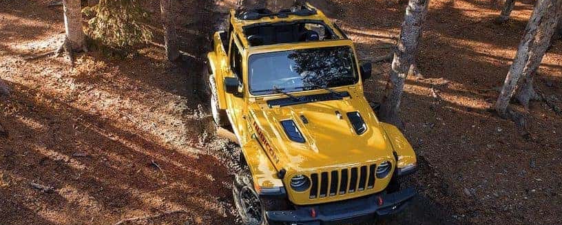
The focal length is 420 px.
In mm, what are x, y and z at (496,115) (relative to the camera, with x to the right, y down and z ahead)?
(4941, 61, 9802)

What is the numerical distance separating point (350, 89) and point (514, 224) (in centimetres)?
347

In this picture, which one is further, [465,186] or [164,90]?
[164,90]

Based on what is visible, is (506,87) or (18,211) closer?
(18,211)

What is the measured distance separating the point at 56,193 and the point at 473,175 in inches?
291

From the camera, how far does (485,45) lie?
1335cm

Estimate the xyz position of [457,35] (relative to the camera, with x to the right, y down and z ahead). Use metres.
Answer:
(5.76, -2.52, 13.89)

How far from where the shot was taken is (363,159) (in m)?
5.84

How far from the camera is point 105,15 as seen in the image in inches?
384

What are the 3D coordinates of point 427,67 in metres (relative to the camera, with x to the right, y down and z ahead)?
(4.07, -1.27, 11.82)

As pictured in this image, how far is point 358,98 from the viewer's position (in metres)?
7.15

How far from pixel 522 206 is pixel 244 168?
4.85m

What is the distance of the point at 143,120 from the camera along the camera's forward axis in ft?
29.0

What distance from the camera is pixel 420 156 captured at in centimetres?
845

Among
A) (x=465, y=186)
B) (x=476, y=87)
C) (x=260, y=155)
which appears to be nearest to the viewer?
(x=260, y=155)

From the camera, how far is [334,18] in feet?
48.7

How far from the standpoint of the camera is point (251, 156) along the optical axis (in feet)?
20.5

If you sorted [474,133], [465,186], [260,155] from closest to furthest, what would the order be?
[260,155]
[465,186]
[474,133]

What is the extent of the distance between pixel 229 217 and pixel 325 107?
234 centimetres

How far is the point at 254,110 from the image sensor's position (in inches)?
266

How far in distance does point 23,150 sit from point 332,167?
5587 millimetres

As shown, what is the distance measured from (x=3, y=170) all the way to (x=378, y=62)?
926 cm

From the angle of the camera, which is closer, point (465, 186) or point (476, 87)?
point (465, 186)
